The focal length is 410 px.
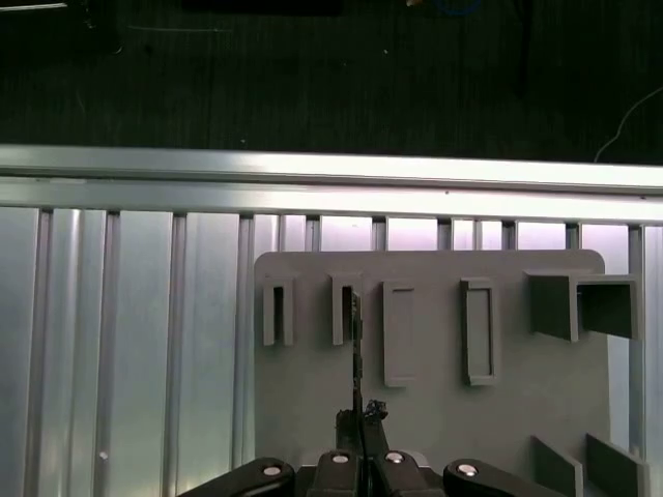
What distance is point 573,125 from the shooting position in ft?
3.541

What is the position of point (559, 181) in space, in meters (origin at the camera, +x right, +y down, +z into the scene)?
(0.140, -0.044, 0.248)

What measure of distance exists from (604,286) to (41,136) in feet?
4.094

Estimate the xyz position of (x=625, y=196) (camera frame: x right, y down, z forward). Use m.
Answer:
(0.183, -0.036, 0.252)

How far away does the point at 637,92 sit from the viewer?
3.596ft

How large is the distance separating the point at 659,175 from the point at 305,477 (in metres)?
0.275

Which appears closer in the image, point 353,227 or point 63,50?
point 353,227

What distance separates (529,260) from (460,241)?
41mm

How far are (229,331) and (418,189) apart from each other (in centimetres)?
14.0

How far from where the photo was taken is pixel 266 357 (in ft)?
0.770

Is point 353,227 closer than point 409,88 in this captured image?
Yes

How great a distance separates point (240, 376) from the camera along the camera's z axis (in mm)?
239

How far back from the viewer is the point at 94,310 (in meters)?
0.238

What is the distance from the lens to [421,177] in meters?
0.245

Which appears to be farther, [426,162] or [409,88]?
[409,88]

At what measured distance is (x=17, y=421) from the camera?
23.4 cm

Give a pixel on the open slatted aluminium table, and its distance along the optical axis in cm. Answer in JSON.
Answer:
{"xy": [136, 343], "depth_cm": 23.8}

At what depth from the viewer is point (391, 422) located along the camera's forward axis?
0.234 metres
